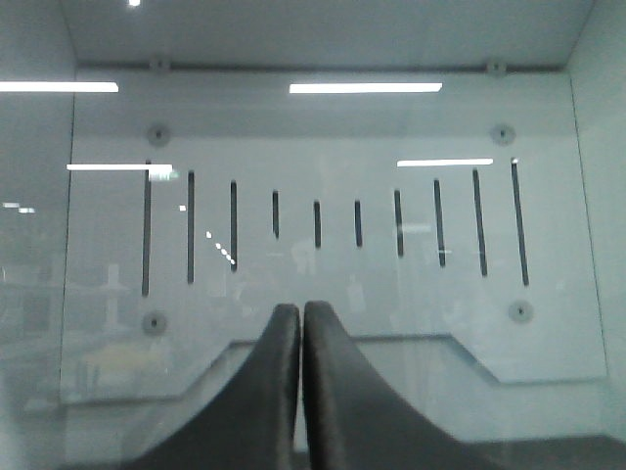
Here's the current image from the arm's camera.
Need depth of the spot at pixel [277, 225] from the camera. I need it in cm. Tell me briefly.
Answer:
The spot at pixel [277, 225] is at a depth of 112.9 centimeters.
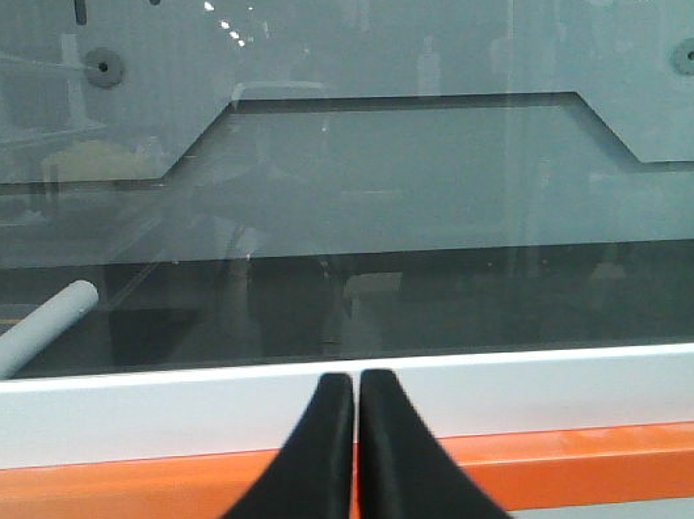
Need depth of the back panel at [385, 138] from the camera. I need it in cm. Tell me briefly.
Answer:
The back panel at [385, 138] is at a depth of 95.4 centimeters.
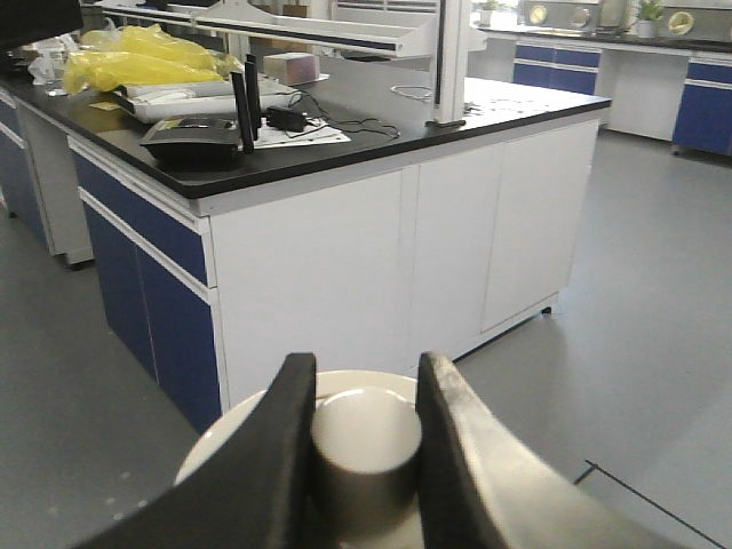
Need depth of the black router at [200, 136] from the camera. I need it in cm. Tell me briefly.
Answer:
The black router at [200, 136] is at a depth of 113.7 centimeters.
